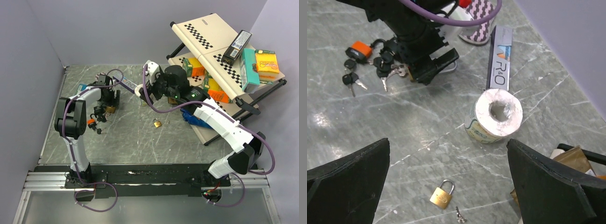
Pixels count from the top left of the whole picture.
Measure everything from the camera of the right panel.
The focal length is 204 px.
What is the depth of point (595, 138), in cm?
53.2
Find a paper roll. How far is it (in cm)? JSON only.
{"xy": [494, 117], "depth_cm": 40.8}
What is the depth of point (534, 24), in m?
0.597
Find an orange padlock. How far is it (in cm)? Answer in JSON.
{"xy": [359, 49], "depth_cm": 46.6}
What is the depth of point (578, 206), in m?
0.062
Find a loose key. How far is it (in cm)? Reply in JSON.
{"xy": [461, 217], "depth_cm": 42.4}
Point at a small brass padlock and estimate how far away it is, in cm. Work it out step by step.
Pixel: (442, 194)
Edge pixels: (437, 205), (451, 180)
Span in pixels = sqrt((451 - 437)^2 + (205 - 180)^2) = 29 px
Physical span: about 5.9 cm
Distance = focal length * physical span / span in pixels = 204 * 5.9 / 29 = 41.5 cm
